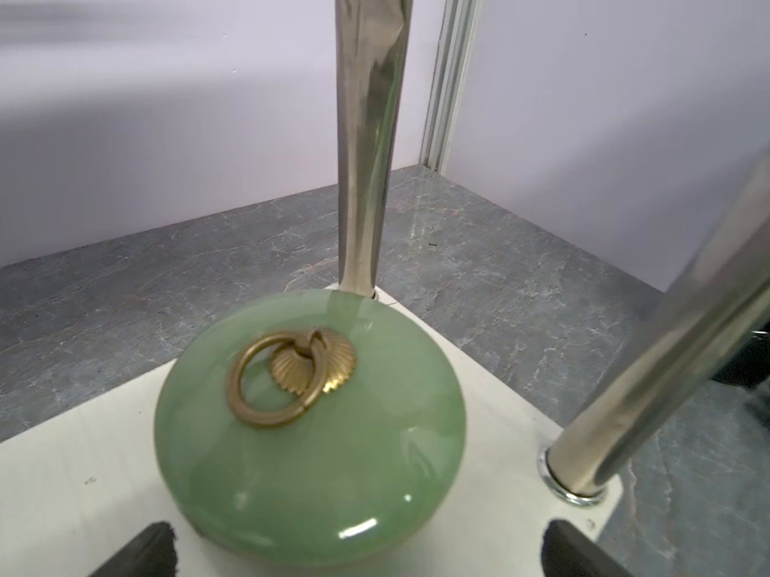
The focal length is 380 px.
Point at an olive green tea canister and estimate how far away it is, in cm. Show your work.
Position in the image: (310, 410)
Opposite edges: (194, 527), (455, 379)
Span in the image = sqrt((455 - 194)^2 + (527 - 379)^2) = 300 px
Actual span ≈ 7.0 cm
Depth = focal length * actual span / span in the image = 380 * 7.0 / 300 = 8.9 cm
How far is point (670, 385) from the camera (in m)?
0.126
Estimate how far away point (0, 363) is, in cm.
28.4
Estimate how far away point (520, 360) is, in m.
0.324
